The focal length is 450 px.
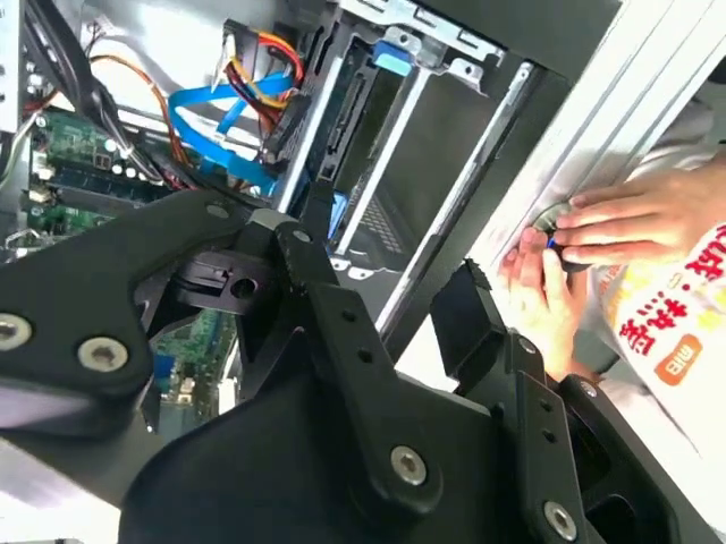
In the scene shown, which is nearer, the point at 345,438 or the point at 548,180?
the point at 345,438

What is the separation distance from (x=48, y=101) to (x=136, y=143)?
6.7 cm

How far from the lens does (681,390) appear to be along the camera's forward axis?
588 millimetres

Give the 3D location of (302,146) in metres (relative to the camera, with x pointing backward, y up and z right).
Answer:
(-0.222, 0.061, -0.029)

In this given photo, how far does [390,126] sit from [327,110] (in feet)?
0.105

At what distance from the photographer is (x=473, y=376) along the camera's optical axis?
0.115m

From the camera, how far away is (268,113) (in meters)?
0.189

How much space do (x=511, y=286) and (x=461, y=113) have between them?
281mm

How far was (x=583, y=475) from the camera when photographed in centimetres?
10.0

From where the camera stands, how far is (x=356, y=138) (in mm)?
221

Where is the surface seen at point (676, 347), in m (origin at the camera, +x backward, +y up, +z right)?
(-0.603, -0.105, 0.428)

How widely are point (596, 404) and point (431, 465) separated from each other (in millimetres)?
61

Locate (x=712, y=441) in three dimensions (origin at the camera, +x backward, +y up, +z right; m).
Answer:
(-0.546, -0.211, 0.432)

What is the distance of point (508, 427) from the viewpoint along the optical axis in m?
0.084

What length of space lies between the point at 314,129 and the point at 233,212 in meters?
0.126

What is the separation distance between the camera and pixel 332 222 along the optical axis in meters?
0.238

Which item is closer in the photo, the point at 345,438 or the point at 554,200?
the point at 345,438

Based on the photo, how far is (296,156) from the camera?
0.226m

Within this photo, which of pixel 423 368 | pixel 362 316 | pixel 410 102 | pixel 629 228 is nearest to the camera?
pixel 362 316

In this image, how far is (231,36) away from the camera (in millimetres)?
197

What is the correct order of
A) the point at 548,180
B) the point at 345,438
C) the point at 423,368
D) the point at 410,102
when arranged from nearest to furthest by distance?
the point at 345,438, the point at 410,102, the point at 548,180, the point at 423,368

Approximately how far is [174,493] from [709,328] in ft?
2.328

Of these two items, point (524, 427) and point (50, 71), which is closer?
point (524, 427)
